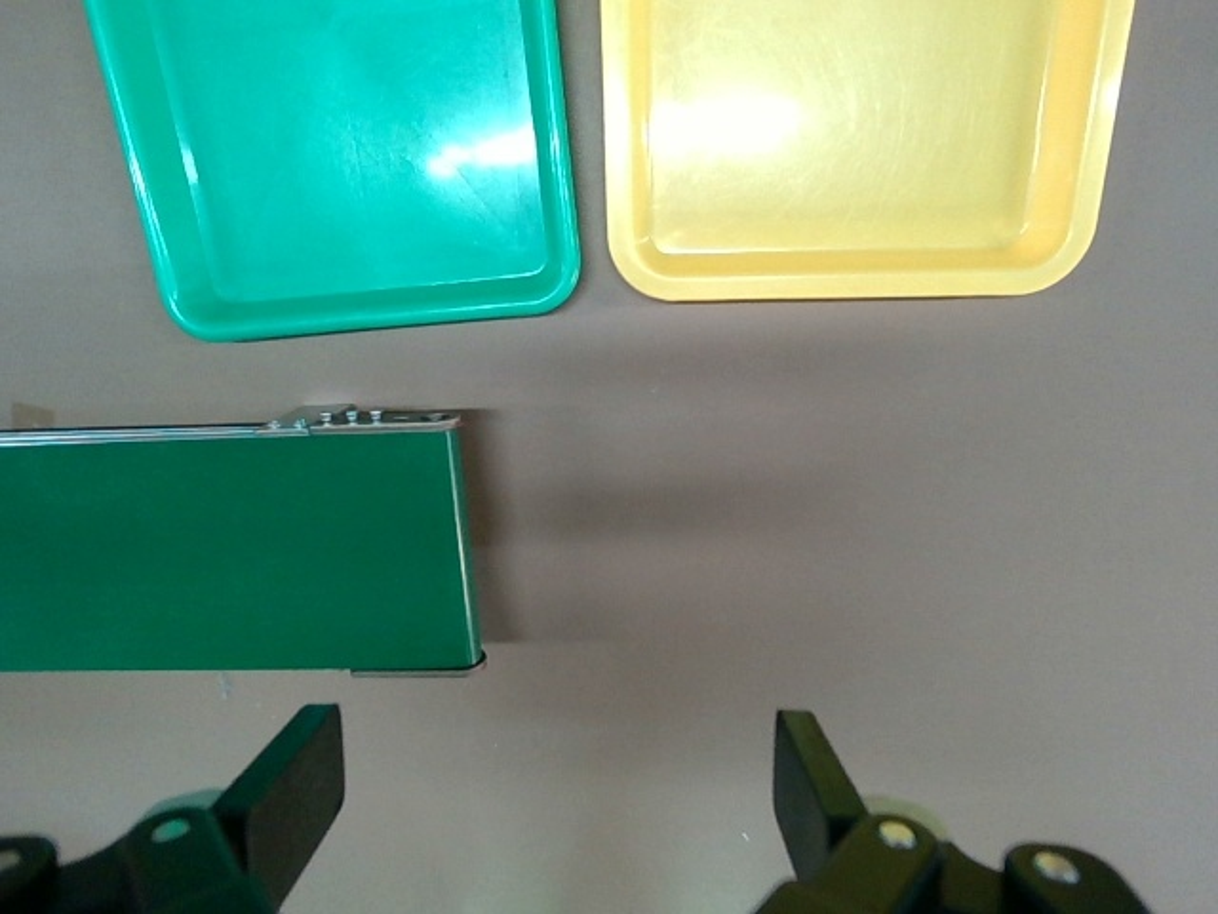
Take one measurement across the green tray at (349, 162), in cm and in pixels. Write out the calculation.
Real size ≈ 25.0 cm
Edge pixels: (131, 173), (565, 135)
Size in pixels = √((565 - 131)² + (173 - 135)²) = 436 px
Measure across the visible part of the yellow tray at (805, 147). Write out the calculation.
Real size ≈ 26.7 cm
Edge pixels: (608, 150), (1108, 150)
Size in pixels = 1108 - 608 = 500 px
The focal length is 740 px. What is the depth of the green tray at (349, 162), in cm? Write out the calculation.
Distance from the camera = focal length × real size / size in pixels = 740 × 25.0 / 436 = 42.4 cm
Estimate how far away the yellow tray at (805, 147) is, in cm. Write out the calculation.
Distance from the camera = focal length × real size / size in pixels = 740 × 26.7 / 500 = 39.5 cm
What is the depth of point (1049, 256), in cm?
40.6
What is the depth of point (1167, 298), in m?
0.43
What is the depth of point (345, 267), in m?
0.45
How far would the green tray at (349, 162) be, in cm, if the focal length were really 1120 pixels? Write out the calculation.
Distance from the camera = focal length × real size / size in pixels = 1120 × 25.0 / 436 = 64.2 cm
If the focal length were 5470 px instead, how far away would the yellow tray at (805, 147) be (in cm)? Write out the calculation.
Distance from the camera = focal length × real size / size in pixels = 5470 × 26.7 / 500 = 292.1 cm
